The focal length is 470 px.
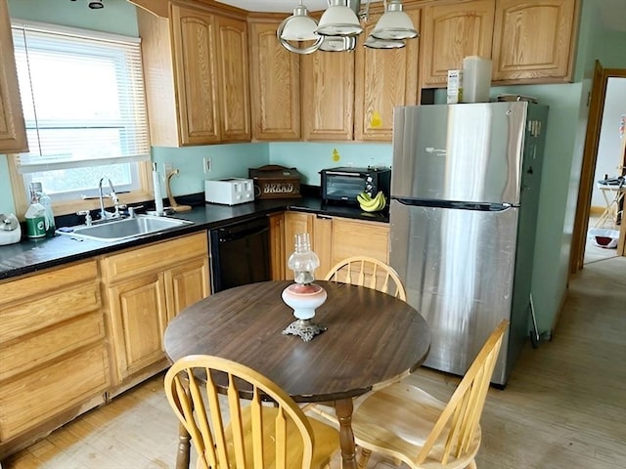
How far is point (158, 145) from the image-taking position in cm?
324

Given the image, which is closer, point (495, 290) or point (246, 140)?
point (495, 290)

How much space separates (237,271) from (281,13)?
192cm

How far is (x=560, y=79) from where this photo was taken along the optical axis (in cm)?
269

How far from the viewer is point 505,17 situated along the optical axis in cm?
276

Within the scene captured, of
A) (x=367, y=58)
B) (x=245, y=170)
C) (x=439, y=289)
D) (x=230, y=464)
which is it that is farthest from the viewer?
(x=245, y=170)

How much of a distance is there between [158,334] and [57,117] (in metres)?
1.42

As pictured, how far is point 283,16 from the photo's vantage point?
3.45 metres

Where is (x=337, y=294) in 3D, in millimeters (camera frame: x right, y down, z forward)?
(111, 267, 2064)

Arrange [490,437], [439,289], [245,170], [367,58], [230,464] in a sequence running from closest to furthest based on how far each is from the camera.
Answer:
[230,464], [490,437], [439,289], [367,58], [245,170]

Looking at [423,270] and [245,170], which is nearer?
[423,270]

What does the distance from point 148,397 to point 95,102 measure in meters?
1.85

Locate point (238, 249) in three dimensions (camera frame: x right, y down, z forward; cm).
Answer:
(-51, 10, 314)

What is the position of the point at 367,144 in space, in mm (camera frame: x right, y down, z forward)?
(418, -696, 3580)

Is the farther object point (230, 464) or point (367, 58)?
point (367, 58)

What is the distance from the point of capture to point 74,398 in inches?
93.5

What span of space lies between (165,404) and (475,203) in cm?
204

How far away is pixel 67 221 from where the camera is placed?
2830 millimetres

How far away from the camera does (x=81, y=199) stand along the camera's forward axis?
292 cm

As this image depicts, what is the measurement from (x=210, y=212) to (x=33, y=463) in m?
1.75

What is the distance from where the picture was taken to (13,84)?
7.29ft

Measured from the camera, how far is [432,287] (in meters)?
2.77

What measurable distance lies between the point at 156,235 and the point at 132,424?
1.00 metres
